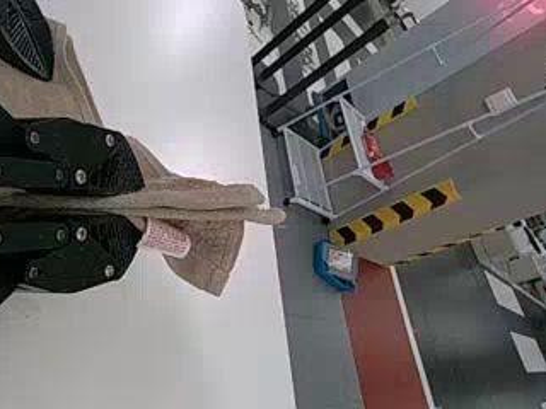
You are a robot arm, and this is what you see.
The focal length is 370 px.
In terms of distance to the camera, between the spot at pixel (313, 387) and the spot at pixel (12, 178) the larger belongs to the spot at pixel (313, 387).
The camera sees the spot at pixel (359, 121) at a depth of 2.24m.
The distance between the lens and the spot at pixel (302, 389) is 1.63m.
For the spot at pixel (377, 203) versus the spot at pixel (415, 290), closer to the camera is the spot at pixel (377, 203).
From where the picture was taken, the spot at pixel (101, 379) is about 0.29m away.
